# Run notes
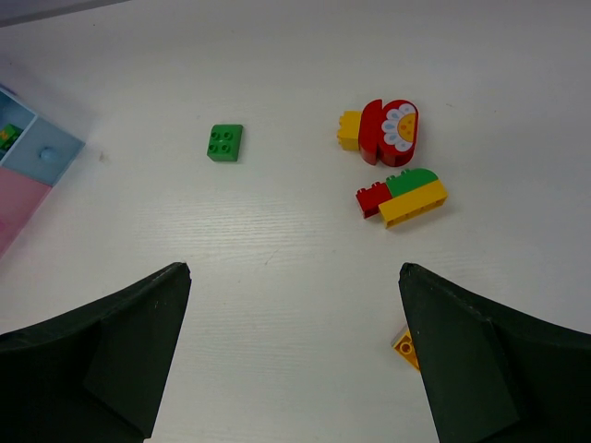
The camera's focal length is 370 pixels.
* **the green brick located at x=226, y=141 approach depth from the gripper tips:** 0.267 m
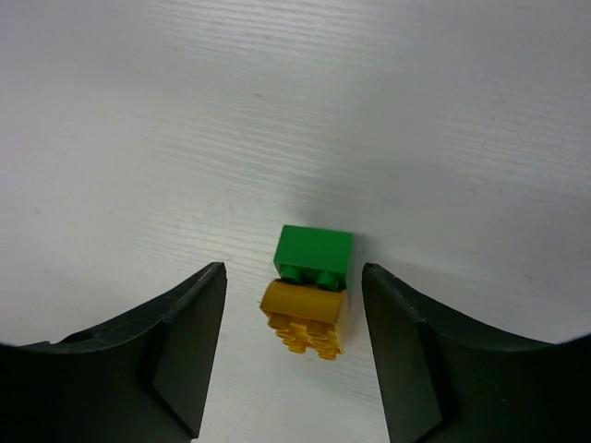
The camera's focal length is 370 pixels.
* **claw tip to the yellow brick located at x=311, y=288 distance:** 0.011 m
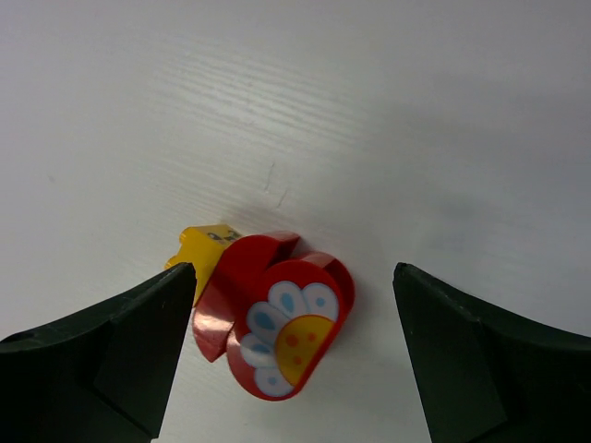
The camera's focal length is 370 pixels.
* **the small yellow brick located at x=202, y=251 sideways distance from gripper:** 0.041 m left
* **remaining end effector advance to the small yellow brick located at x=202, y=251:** 0.013 m
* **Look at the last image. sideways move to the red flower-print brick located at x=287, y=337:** 0.002 m left
